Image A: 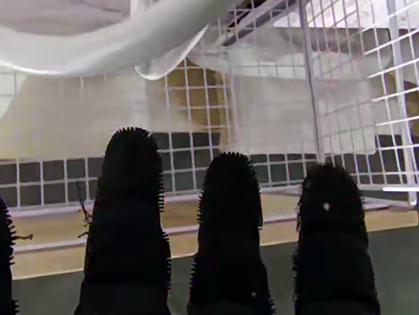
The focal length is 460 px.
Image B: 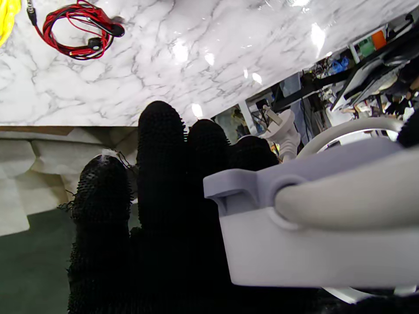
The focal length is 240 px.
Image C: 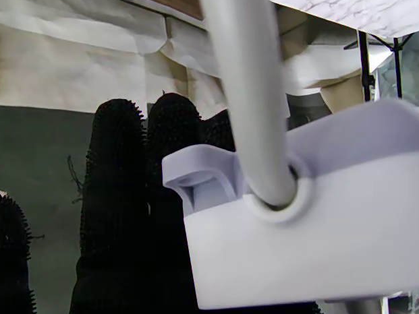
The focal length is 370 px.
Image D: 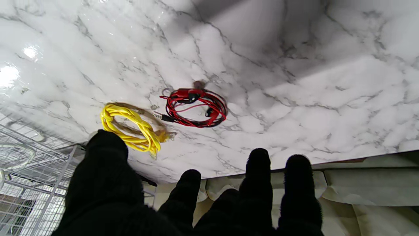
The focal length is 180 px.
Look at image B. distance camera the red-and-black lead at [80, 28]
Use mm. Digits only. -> 260
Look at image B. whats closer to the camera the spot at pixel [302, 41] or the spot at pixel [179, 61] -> spot at pixel [179, 61]
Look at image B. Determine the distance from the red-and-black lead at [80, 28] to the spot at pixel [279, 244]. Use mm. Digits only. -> 298
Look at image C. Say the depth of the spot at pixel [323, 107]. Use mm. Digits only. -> 1393
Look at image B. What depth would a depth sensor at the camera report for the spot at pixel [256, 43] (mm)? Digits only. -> 446
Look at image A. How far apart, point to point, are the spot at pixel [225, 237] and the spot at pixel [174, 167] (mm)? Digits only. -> 653
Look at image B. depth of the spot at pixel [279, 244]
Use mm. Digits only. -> 60
